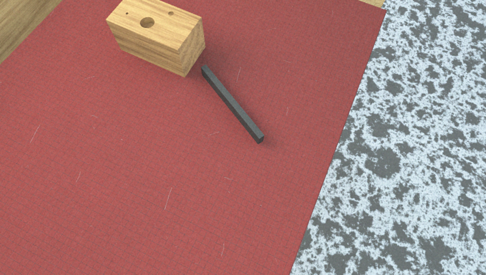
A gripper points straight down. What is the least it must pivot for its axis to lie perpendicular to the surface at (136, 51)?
90°
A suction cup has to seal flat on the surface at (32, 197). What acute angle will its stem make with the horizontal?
90°
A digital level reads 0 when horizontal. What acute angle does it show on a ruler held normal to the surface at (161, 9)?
90°
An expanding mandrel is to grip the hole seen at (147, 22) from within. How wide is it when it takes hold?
21 mm
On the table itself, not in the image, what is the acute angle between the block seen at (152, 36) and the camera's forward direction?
68°
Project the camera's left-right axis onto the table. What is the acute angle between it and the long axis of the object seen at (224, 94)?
54°
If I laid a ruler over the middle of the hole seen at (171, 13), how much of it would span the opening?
8 mm
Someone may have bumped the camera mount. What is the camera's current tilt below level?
67°
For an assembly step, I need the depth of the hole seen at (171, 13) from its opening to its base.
3 mm
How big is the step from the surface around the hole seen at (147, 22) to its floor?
12 mm
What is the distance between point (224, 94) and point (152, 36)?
130 mm
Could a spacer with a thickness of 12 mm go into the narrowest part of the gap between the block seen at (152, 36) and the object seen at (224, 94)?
Yep
